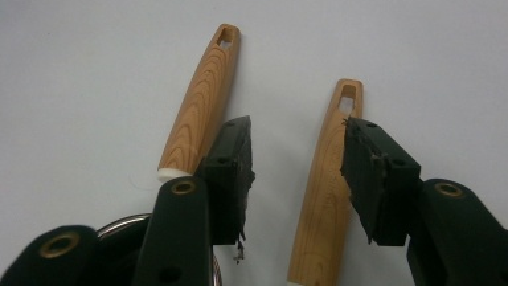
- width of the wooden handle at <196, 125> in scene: 2 centimetres.
